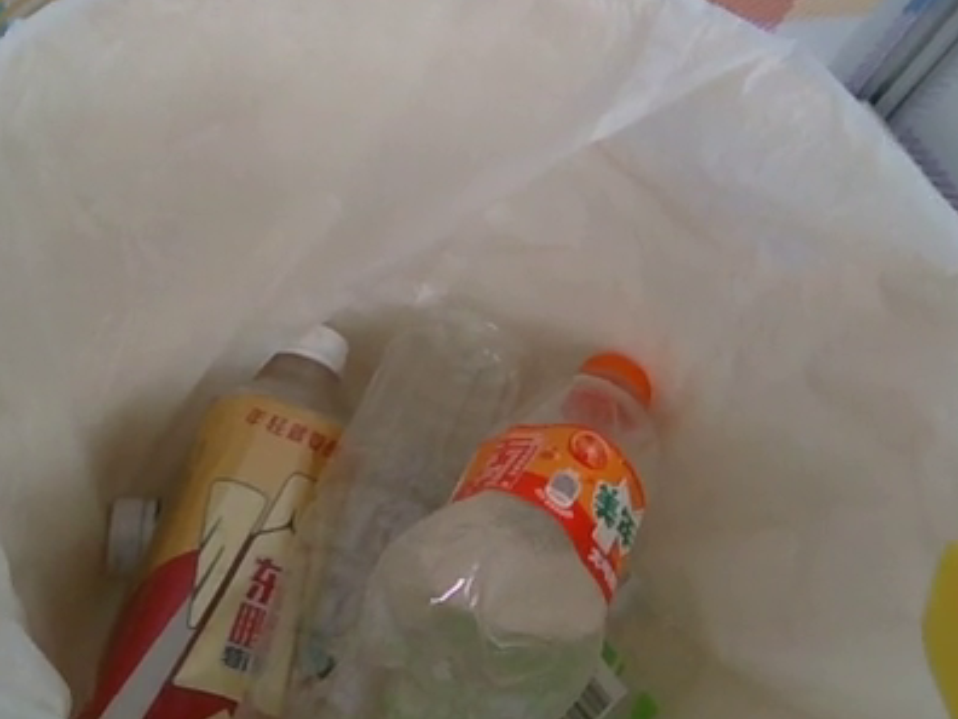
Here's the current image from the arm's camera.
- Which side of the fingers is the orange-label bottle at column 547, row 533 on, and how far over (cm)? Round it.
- right by 3 cm
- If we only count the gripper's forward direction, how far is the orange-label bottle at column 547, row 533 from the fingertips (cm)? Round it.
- ~13 cm
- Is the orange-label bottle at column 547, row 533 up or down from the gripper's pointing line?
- down
